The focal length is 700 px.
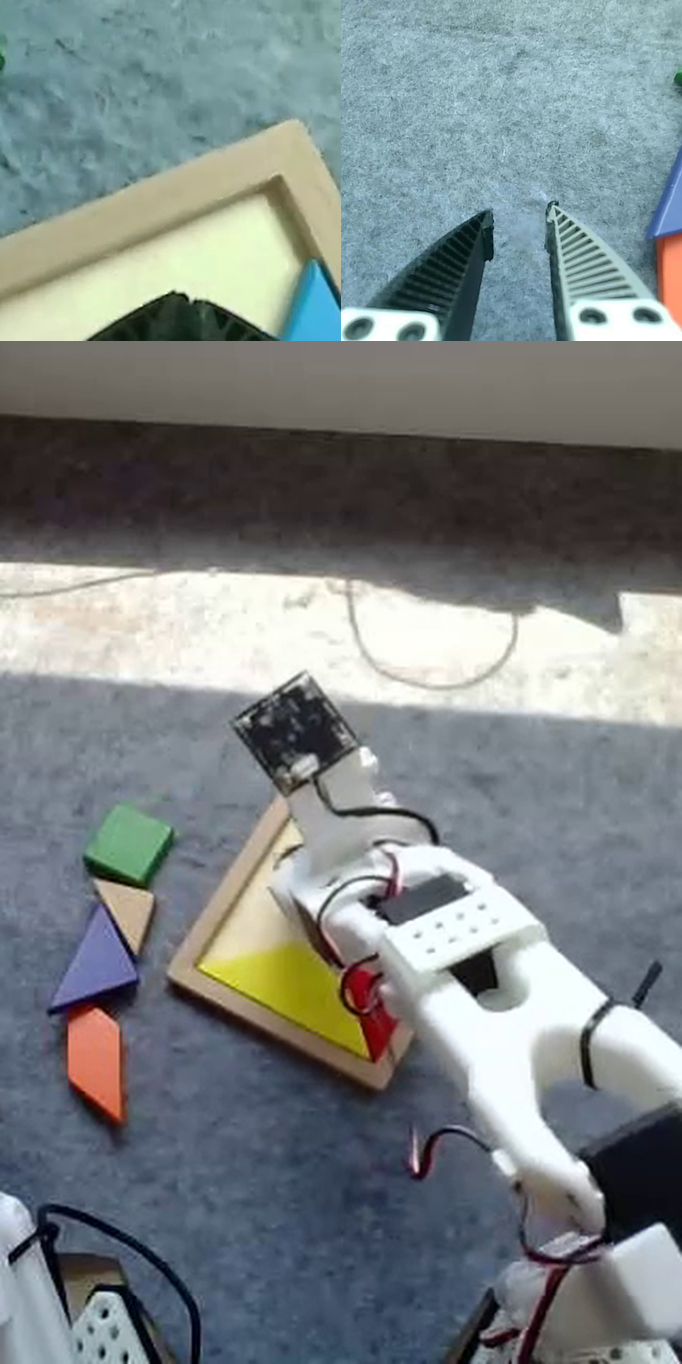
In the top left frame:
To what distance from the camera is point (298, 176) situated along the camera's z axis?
148 millimetres

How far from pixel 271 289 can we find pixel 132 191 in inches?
1.38

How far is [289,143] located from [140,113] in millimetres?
33

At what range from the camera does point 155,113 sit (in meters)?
0.155

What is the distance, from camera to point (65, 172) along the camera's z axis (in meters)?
0.151

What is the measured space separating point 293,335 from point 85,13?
8.4cm

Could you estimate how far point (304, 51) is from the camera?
16.0cm

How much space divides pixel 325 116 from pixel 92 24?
5.6 centimetres

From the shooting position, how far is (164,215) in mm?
145

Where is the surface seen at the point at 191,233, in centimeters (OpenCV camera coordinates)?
(0.4, 1.3, 14.6)

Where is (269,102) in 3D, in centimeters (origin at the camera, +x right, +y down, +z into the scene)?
(2.2, -1.5, 15.6)

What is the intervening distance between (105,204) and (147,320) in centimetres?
3.7

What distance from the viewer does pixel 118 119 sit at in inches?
6.06

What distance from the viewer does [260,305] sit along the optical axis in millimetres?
142

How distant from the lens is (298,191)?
146 millimetres

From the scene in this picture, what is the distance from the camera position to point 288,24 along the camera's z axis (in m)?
0.162

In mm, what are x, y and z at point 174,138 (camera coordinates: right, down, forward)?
(1, -7, 153)
